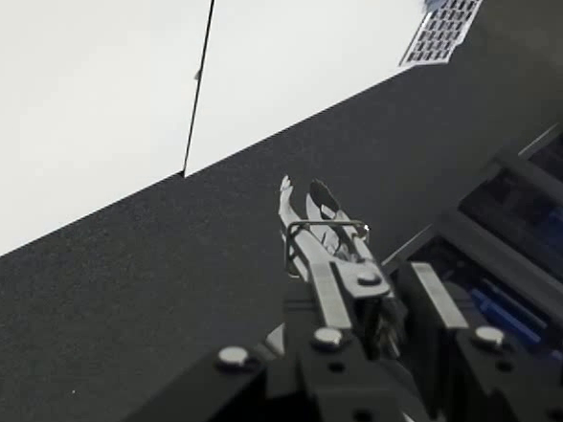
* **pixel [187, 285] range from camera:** 2.824 meters.
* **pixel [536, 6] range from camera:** 2.593 meters.
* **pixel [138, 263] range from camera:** 2.455 meters.
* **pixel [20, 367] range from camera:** 2.259 meters.
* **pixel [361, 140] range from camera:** 3.488 meters.
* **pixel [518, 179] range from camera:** 5.412 meters.
